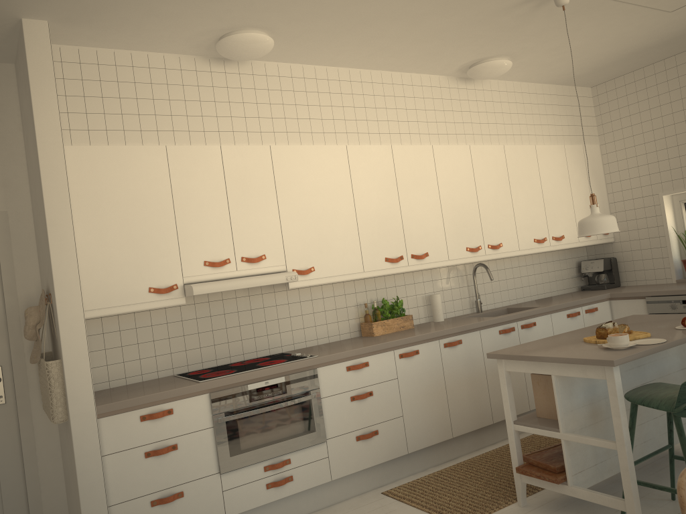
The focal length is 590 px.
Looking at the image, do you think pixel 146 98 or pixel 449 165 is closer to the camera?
pixel 146 98

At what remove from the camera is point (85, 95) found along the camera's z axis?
11.0 ft

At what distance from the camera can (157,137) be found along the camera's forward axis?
139 inches

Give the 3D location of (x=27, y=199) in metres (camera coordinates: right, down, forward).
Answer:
(-1.83, -0.31, 3.43)

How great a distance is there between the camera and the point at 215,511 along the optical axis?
128 inches

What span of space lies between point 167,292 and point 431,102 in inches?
101

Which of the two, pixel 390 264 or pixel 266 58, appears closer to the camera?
pixel 266 58

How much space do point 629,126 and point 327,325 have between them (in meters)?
3.46

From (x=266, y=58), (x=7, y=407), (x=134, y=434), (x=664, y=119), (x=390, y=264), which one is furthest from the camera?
(x=664, y=119)

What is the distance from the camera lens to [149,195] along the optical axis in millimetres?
3469

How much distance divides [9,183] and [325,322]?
2.23m

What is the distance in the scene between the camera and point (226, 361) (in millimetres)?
3953

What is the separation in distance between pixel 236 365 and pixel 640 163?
4123mm

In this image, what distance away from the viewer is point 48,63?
3.00 m

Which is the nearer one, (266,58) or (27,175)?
(27,175)

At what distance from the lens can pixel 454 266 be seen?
16.7 ft

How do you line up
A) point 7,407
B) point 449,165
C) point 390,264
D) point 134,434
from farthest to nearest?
point 449,165, point 390,264, point 7,407, point 134,434

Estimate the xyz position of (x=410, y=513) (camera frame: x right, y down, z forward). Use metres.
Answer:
(0.39, 1.50, 3.42)

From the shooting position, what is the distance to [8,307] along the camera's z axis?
332cm

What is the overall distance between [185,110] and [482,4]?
1.90 m

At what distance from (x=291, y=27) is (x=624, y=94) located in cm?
358

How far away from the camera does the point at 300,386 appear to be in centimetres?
359

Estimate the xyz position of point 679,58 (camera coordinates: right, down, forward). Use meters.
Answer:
(2.89, -1.67, 5.10)
